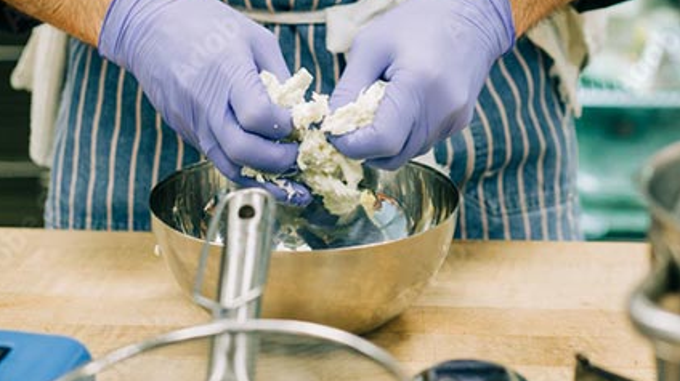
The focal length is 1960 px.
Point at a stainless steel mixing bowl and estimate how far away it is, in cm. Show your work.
Location: (319, 271)
Edge pixels: (156, 239), (445, 255)
Apparent size = √((445 - 156)² + (255 - 239)²) = 289 px
Real size ≈ 19.8 cm
Depth = focal length · real size / apparent size = 1960 · 19.8 / 289 = 134.3 cm
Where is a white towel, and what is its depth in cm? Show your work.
Location: (42, 88)
Edge pixels: (40, 165), (44, 24)
Apparent size = √((44 - 40)² + (165 - 24)²) = 141 px
Real size ≈ 12.4 cm
Depth = focal length · real size / apparent size = 1960 · 12.4 / 141 = 172.4 cm
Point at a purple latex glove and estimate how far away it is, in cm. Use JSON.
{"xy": [202, 72], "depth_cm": 142.8}
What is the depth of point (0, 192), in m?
2.84
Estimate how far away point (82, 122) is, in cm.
166.6
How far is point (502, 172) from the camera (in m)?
1.68
